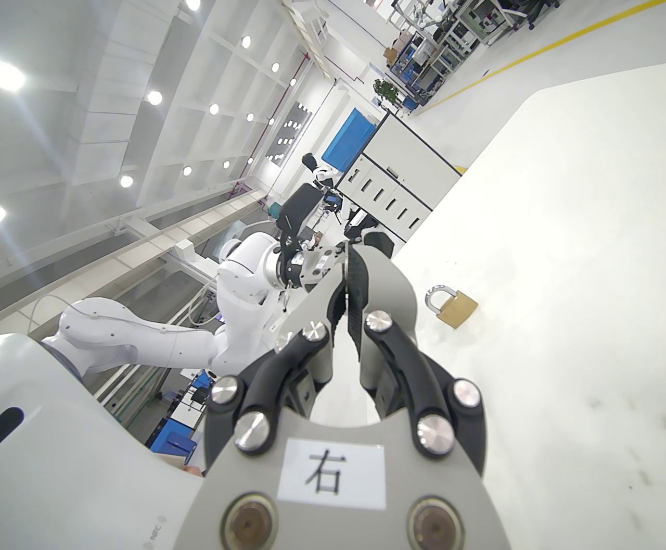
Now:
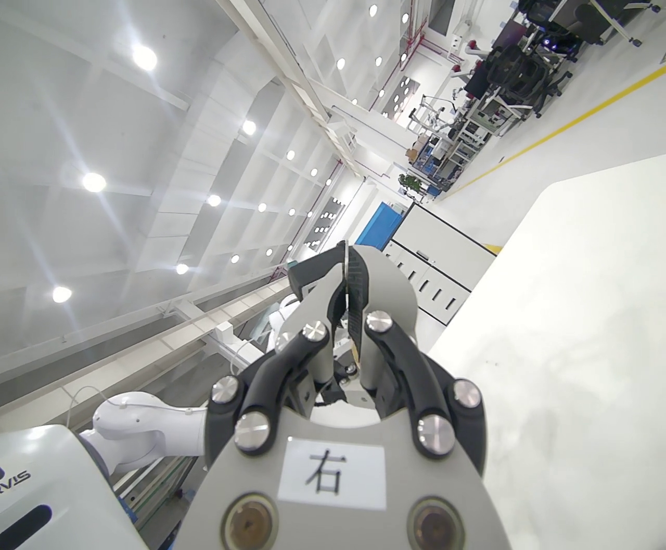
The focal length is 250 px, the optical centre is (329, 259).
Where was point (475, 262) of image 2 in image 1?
[442, 182]
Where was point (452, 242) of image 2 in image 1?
[422, 160]
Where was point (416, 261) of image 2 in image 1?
[385, 179]
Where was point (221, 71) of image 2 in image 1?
out of view
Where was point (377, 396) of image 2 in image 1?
on the gripper
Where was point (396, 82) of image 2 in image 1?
out of view
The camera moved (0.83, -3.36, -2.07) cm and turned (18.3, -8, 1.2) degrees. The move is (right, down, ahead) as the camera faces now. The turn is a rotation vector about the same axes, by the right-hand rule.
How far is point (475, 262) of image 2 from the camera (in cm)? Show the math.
Same point in image 1: (442, 182)
Lens distortion: small
Corrected for the turn = (442, 182) rotated by (-18.3, 8, -1.2) degrees = (480, 259)
Parallax in x = 480 - 475 = 5 px, too small to triangulate
Estimated depth ≈ 205.4 cm
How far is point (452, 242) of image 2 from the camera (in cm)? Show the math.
Same point in image 1: (422, 160)
Lens distortion: small
Corrected for the turn = (422, 160) rotated by (-18.3, 8, -1.2) degrees = (454, 239)
Parallax in y = 239 - 242 = -3 px, too small to triangulate
Estimated depth ≈ 208.9 cm
